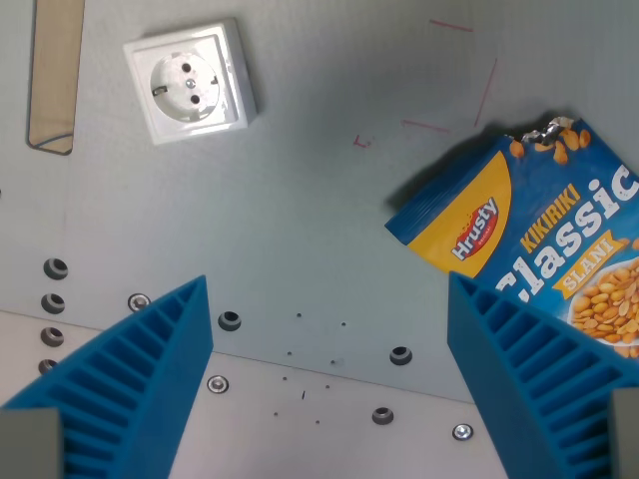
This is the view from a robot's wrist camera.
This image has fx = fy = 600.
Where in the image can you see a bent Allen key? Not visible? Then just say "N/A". N/A
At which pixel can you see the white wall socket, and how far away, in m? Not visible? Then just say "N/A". (190, 83), 0.371 m
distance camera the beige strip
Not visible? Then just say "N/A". about 0.403 m
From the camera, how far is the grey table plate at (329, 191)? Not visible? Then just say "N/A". about 0.438 m
